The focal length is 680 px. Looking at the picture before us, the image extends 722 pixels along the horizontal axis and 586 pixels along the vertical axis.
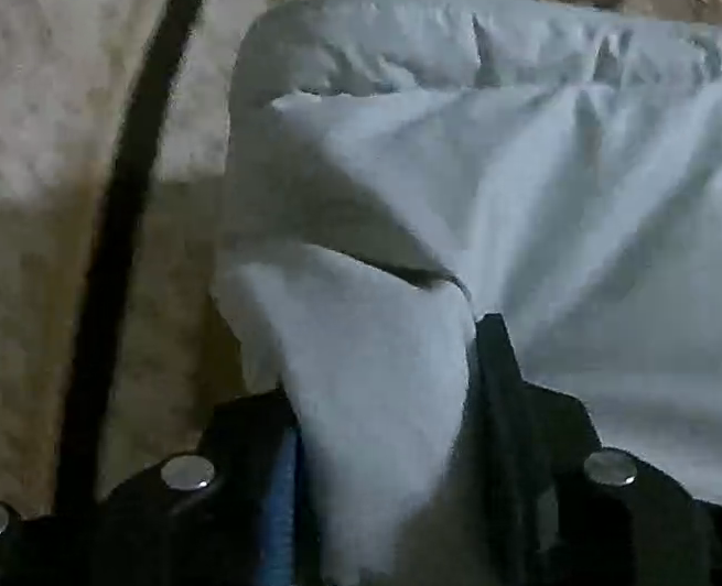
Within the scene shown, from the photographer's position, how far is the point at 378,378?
0.331ft

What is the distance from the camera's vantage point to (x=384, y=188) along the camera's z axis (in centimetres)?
12.0

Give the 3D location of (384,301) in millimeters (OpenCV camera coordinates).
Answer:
(4, 1, 108)

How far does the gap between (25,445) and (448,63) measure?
0.193m

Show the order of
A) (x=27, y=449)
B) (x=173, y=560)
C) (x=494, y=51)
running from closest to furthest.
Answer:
1. (x=173, y=560)
2. (x=494, y=51)
3. (x=27, y=449)

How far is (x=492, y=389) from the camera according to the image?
99 millimetres

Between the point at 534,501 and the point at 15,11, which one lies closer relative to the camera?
the point at 534,501

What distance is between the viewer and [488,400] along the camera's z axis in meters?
0.098

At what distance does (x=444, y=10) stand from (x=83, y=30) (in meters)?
0.187

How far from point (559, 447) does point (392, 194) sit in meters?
0.055

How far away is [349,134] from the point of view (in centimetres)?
12.7

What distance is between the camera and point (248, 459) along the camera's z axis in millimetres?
87

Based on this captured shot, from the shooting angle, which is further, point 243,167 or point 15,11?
point 15,11

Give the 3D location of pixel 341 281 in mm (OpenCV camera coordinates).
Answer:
(-3, -2, 109)

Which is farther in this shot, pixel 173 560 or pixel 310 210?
pixel 310 210

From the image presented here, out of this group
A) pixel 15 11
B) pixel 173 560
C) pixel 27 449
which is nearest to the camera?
pixel 173 560

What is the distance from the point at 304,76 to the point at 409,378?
6.9 cm

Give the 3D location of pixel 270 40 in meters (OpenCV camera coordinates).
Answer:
(-0.020, -0.053, 0.138)

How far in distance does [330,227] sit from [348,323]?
22 millimetres

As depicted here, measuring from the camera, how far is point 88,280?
0.238 m

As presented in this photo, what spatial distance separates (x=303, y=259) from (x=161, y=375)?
0.141 m

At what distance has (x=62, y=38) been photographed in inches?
10.03

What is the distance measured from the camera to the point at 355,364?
0.102m
